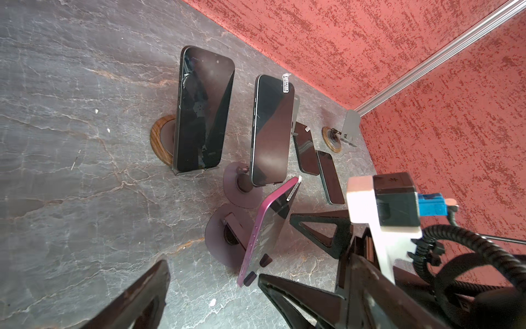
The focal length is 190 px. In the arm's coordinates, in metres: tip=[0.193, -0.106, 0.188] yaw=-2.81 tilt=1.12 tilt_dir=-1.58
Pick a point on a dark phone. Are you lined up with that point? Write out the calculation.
Dark phone: at (207, 70)
Going straight down, the gripper lands at: (171, 279)
Error right in the image ≈ -0.034 m (measured parallel to the ground, though from here the point appears right of the landing spot)
Error up in the image ≈ 0.201 m
Image right, in the arm's axes = (cos(yaw), sin(yaw)) = (cos(-2.81), sin(-2.81)) = (-0.946, -0.326)
Image up, in the arm's axes = (-sin(yaw), cos(yaw)) = (0.326, -0.946)
Move = error right × image right + error up × image up = -0.034 × (-0.946, -0.326) + 0.201 × (0.326, -0.946) = (0.098, -0.179) m
Goal = tip + move = (0.193, -0.106) + (0.098, -0.179) = (0.291, -0.285) m
Length of the move = √(0.098² + (-0.179)²) = 0.204 m
Lined up (within 0.02 m)? 0.204 ≥ 0.02, so no
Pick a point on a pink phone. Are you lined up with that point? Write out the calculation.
Pink phone: at (274, 208)
Going straight down, the gripper lands at: (171, 279)
Error right in the image ≈ 0.056 m
Error up in the image ≈ 0.056 m
Image right, in the arm's axes = (cos(yaw), sin(yaw)) = (cos(-2.81), sin(-2.81)) = (-0.946, -0.326)
Image up, in the arm's axes = (-sin(yaw), cos(yaw)) = (0.326, -0.946)
Move = error right × image right + error up × image up = 0.056 × (-0.946, -0.326) + 0.056 × (0.326, -0.946) = (-0.035, -0.071) m
Goal = tip + move = (0.193, -0.106) + (-0.035, -0.071) = (0.158, -0.177) m
Length of the move = √((-0.035)² + (-0.071)²) = 0.079 m
Lined up (within 0.02 m)? 0.079 ≥ 0.02, so no
